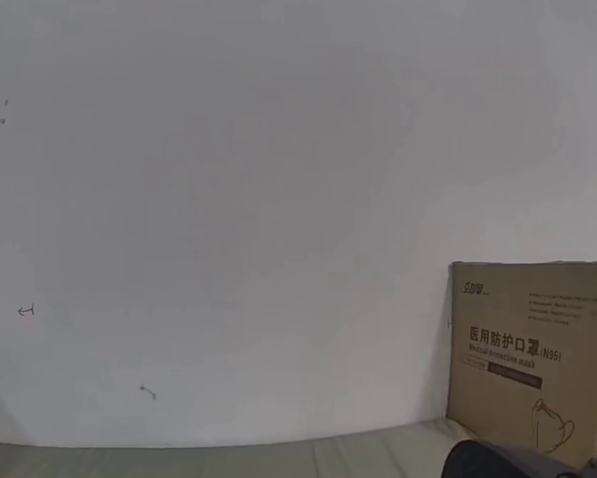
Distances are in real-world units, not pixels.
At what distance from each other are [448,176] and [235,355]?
857mm

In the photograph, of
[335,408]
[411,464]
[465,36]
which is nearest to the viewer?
[411,464]

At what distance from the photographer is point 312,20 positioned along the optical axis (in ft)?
3.89

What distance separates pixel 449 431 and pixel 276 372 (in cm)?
56.2

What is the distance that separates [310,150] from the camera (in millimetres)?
1149

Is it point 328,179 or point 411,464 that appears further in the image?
point 328,179

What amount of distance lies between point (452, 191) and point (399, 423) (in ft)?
2.43

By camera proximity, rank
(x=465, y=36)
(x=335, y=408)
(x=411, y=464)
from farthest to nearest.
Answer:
(x=465, y=36), (x=335, y=408), (x=411, y=464)

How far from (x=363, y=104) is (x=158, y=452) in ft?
3.80

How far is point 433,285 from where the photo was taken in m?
1.24

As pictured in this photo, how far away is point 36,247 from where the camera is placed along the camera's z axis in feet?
3.04

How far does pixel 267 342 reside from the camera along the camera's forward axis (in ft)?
3.55

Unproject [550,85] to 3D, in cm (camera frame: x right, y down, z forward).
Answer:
(108.5, -63.1, 146.3)

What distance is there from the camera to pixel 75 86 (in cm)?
97.8

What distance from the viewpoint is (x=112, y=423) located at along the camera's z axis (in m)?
0.95

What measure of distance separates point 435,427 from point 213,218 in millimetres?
904

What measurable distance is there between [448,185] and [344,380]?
0.69 m

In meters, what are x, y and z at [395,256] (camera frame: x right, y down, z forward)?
(0.290, 0.049, 1.207)

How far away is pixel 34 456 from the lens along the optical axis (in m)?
0.80

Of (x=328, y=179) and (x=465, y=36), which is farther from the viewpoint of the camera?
(x=465, y=36)

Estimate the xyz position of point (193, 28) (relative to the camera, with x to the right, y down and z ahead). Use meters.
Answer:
(-0.285, -0.632, 1.083)

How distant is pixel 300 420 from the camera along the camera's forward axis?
1.09 meters

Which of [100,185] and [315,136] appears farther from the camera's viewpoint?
[315,136]
